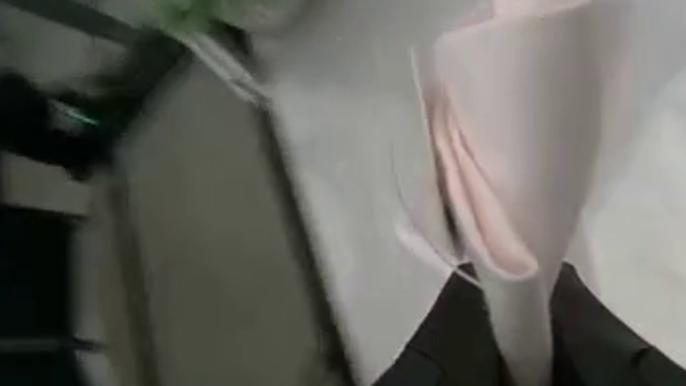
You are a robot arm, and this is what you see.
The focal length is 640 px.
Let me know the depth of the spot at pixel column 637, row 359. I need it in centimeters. Estimated at 6.5 centimetres.
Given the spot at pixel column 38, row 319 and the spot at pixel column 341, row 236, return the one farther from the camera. the spot at pixel column 38, row 319
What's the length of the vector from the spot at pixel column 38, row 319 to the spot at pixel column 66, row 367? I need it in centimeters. Around 20.2 centimetres, point to point.
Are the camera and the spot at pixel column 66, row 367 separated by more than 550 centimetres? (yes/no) no
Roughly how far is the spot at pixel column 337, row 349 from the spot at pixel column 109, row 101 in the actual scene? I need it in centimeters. The distance is about 38.6 centimetres.
